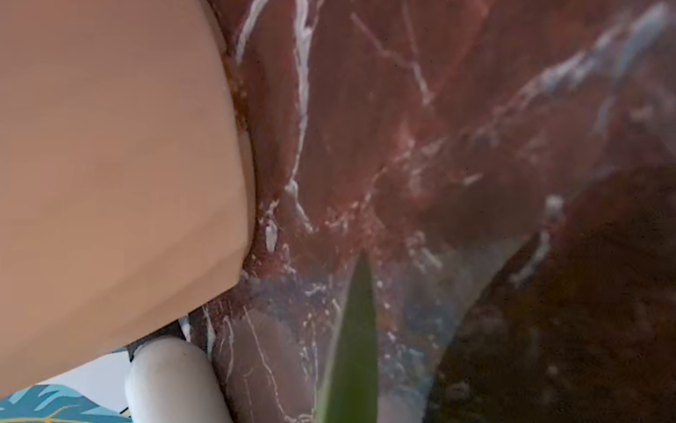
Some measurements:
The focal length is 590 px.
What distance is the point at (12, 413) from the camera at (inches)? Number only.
24.0
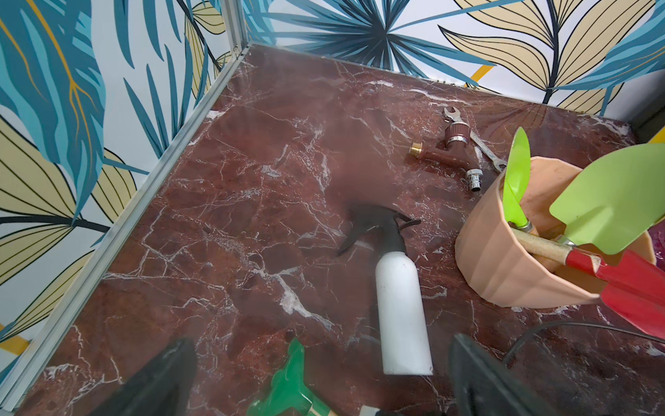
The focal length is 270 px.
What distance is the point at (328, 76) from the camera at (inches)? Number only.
20.3
